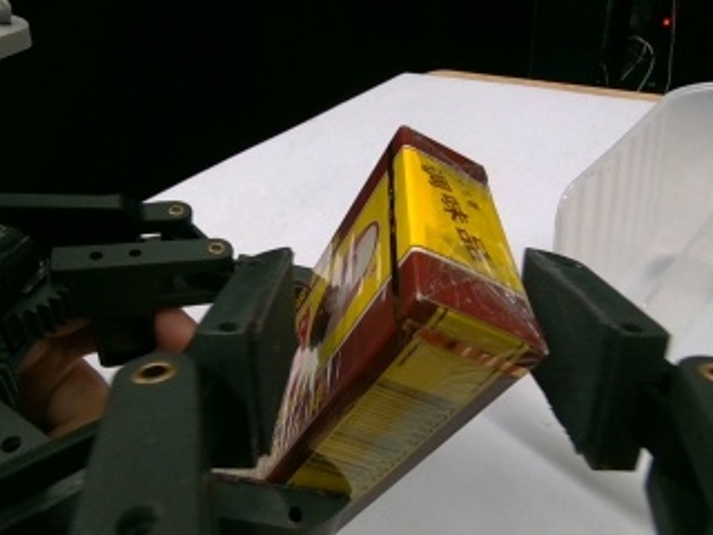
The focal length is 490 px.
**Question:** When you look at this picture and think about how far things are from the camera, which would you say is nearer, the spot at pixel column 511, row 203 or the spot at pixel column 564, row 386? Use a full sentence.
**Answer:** Comparing the spot at pixel column 511, row 203 and the spot at pixel column 564, row 386, the smaller distance from the camera belongs to the spot at pixel column 564, row 386.

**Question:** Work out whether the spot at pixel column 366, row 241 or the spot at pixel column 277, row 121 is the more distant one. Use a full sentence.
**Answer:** Looking at the spot at pixel column 366, row 241 and the spot at pixel column 277, row 121, the one further back is the spot at pixel column 277, row 121.

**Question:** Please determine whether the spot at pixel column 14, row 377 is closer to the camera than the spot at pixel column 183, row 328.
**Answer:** yes

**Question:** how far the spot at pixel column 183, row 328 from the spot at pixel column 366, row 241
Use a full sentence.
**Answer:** The direct distance between the spot at pixel column 183, row 328 and the spot at pixel column 366, row 241 works out to 8.6 cm.

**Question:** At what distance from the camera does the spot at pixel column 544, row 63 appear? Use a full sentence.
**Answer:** Measured from the camera, the spot at pixel column 544, row 63 is 143.7 cm away.

